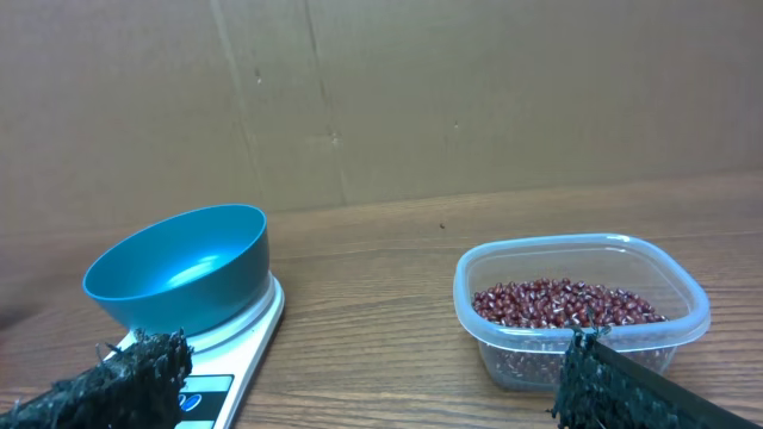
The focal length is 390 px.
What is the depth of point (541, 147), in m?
0.576
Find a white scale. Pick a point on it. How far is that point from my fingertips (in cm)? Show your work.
Where the fingertips would meet: at (377, 354), depth ~ 9.5 cm
White scale: at (229, 346), depth ~ 34.8 cm
Ahead = object depth - fingertip depth = 34.8 - 9.5 = 25.3 cm
Right of the fingertips ~ -13.4 cm
Down from the fingertips ~ 8.6 cm
Total distance = sqrt(ahead**2 + right**2 + down**2) = sqrt(25.3**2 + (-13.4)**2 + 8.6**2) = 29.9 cm
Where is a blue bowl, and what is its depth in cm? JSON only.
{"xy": [194, 286], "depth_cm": 30.8}
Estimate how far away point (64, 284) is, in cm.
56.1
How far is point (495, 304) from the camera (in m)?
0.316
